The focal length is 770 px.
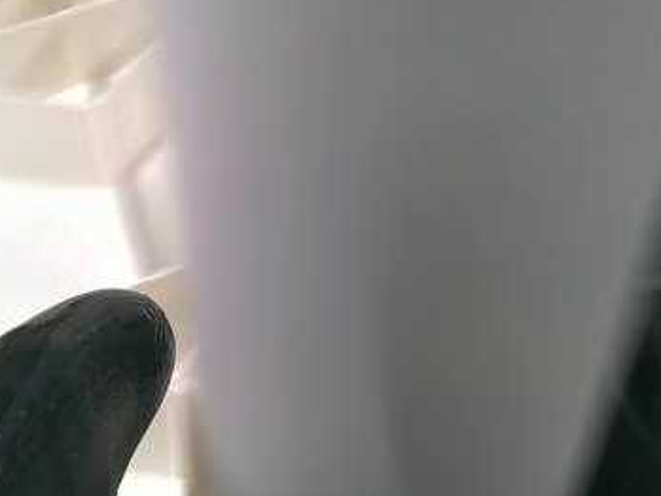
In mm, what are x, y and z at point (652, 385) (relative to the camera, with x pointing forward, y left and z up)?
(82, -34, -15)

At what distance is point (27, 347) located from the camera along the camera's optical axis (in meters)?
0.074

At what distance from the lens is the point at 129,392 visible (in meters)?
0.086

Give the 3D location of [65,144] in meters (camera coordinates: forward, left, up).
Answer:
(0.258, 0.090, 0.035)

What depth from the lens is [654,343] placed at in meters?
0.081

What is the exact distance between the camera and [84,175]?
25.6cm

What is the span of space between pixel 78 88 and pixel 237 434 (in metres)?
0.259

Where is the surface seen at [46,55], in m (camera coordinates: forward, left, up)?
(0.309, 0.116, 0.079)

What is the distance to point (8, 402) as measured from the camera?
0.067m

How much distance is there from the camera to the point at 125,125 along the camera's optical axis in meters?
0.275

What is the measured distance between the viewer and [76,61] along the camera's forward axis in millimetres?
313

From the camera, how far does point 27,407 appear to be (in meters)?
0.067

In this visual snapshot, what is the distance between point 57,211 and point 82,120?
3.5cm

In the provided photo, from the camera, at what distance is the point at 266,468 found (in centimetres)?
7.6
